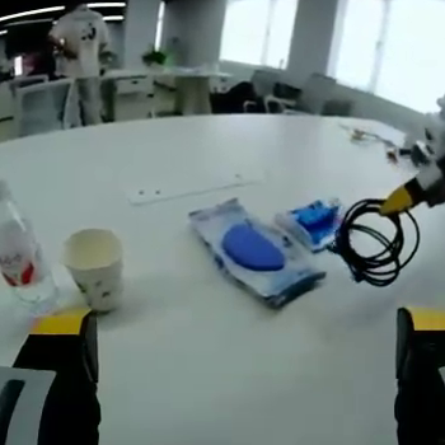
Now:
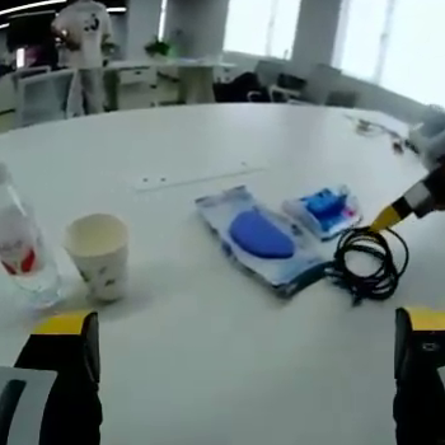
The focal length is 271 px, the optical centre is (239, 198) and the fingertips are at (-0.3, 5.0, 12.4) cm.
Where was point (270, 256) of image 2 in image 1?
[261, 268]
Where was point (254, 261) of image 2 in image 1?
[246, 273]
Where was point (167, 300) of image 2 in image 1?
[162, 312]
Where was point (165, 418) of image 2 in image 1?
[161, 423]
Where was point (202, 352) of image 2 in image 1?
[196, 361]
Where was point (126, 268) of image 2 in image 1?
[121, 281]
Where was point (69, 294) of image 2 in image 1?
[67, 304]
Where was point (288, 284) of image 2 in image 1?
[278, 296]
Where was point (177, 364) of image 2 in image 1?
[172, 372]
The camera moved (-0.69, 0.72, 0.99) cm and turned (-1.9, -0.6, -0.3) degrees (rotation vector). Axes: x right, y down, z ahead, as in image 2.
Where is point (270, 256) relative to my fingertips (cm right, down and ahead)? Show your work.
In image 1: (261, 268)
Lens distortion: small
Corrected for the turn = (261, 268) rotated by (1.9, 0.6, 0.3) degrees = (263, 259)
Parallax in x = 263 - 270 = -7 px, too small to triangulate
Depth: about 35.5 cm
Right of the camera = (x - centre x) * depth / focal length = (270 - 239) * 35.5 / 271 = 4.1 cm
Down from the camera = (y - centre y) * depth / focal length = (256 - 198) * 35.5 / 271 = 7.6 cm
From the fingertips = (right, down, depth) - fingertips = (4.1, 7.6, 35.5) - (-0.3, 5.0, 12.4) = (4.4, 2.6, 23.1) cm
Would the fingertips close on that exact spot? no
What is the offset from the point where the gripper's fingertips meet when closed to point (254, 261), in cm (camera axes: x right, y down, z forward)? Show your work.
In image 1: (246, 273)
Lens distortion: small
Corrected for the turn = (246, 273) rotated by (1.9, 0.6, 0.3) degrees = (248, 263)
Parallax in x = 248 - 254 = -6 px, too small to triangulate
Depth: about 34.5 cm
Right of the camera = (x - centre x) * depth / focal length = (254 - 239) * 34.5 / 271 = 1.9 cm
Down from the camera = (y - centre y) * depth / focal length = (261 - 198) * 34.5 / 271 = 8.0 cm
From the fingertips = (right, down, depth) - fingertips = (1.9, 8.0, 34.5) - (-0.3, 5.0, 12.4) = (2.2, 3.0, 22.1) cm
Would the fingertips close on that exact spot? no
